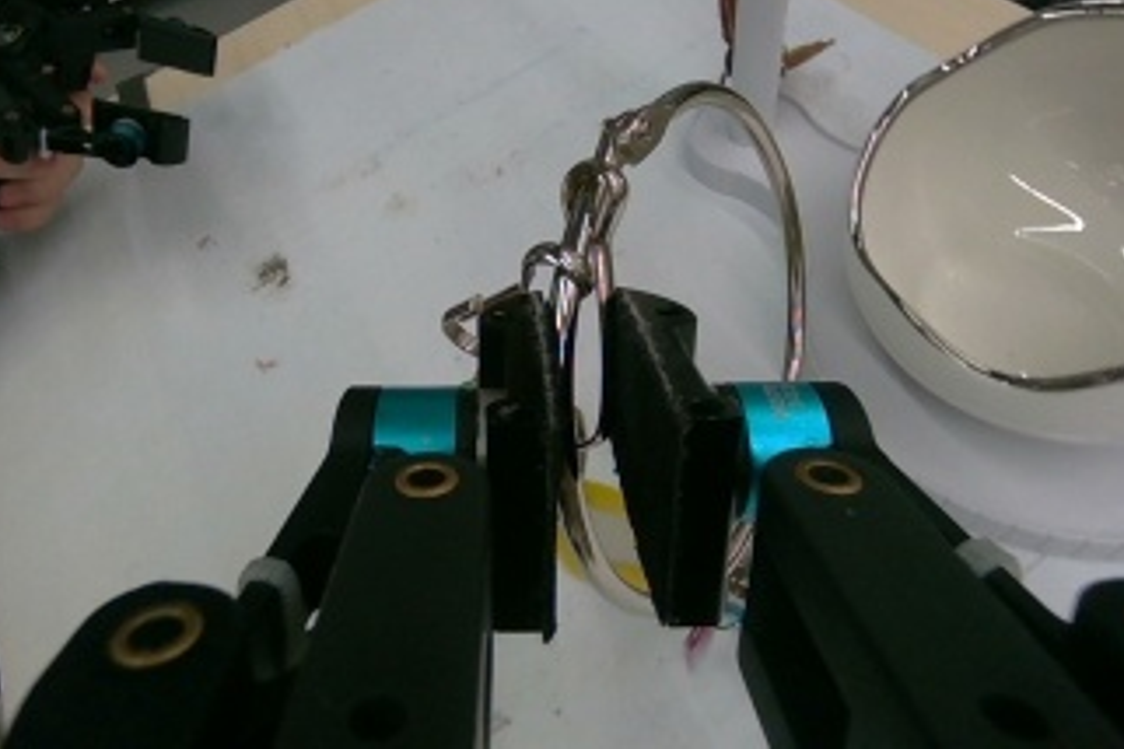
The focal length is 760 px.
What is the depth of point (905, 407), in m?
0.270
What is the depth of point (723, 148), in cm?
35.4
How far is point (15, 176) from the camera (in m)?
0.367
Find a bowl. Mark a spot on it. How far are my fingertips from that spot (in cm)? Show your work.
Where the fingertips would meet: pixel (560, 372), depth ≈ 11.2 cm
Bowl: pixel (1045, 257), depth ≈ 28.2 cm
Forward = object depth - fingertip depth = 28.2 - 11.2 = 17.0 cm
Right of the fingertips ≈ 19.5 cm
Down from the fingertips ≈ -3.3 cm
Total distance = sqrt(forward^2 + right^2 + down^2) = sqrt(17.0^2 + 19.5^2 + (-3.3)^2) = 26.1 cm
